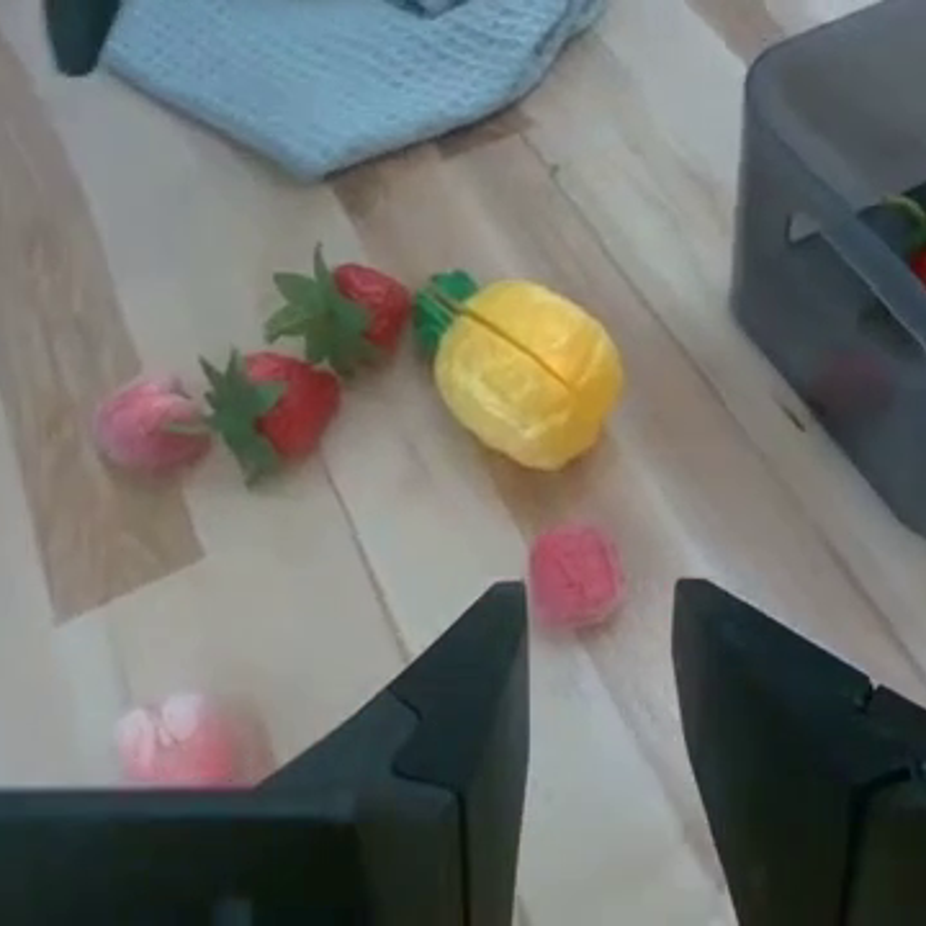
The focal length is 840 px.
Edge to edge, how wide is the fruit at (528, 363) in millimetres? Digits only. 45
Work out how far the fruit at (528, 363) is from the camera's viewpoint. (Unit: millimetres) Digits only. 226
